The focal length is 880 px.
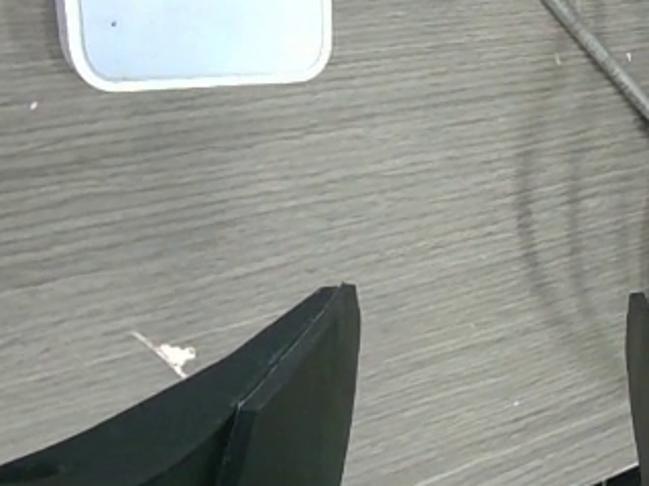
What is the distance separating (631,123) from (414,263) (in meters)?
0.11

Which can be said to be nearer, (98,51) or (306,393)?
(306,393)

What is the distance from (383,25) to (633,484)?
0.735 feet

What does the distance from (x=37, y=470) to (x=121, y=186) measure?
0.20 meters

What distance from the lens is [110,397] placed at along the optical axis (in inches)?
10.92

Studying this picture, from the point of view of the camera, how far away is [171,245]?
27.5cm

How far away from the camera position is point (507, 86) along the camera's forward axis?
0.31 m

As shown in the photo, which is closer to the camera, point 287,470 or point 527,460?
point 287,470

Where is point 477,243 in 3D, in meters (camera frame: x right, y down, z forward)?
(0.056, 0.000, 0.314)

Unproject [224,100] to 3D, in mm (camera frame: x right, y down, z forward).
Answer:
(-28, -43, 273)

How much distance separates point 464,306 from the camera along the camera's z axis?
317 millimetres

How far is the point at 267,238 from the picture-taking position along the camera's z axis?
0.29 metres

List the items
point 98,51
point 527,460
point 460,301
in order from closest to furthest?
1. point 98,51
2. point 460,301
3. point 527,460

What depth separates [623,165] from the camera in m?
0.33

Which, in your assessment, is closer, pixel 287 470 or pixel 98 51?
pixel 287 470

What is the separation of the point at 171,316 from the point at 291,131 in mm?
67

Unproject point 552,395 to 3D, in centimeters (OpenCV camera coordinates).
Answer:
(9.0, 6.0, 33.9)

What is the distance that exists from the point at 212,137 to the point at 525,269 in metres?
0.13

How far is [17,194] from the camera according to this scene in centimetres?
25.8

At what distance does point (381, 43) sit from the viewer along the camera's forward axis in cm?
28.8

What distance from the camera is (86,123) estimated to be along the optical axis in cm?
26.1

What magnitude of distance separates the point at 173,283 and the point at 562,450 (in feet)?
0.56

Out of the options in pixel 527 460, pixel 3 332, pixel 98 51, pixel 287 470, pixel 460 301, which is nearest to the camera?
pixel 287 470
